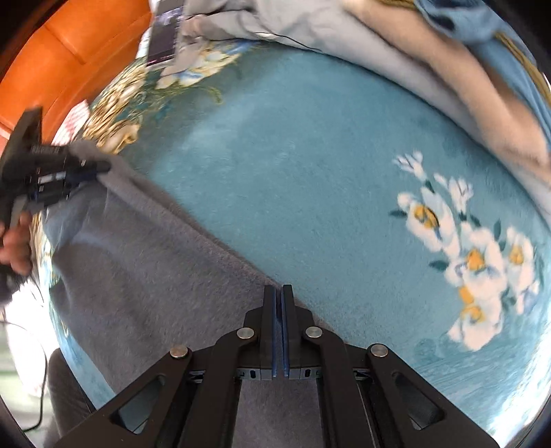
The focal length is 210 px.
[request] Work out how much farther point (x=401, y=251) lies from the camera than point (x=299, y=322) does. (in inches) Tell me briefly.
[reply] Approximately 1.7in.
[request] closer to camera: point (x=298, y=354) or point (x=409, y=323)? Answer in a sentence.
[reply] It looks like point (x=298, y=354) is nearer.
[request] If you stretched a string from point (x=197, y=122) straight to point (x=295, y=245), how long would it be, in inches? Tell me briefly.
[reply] Estimated: 6.9in.
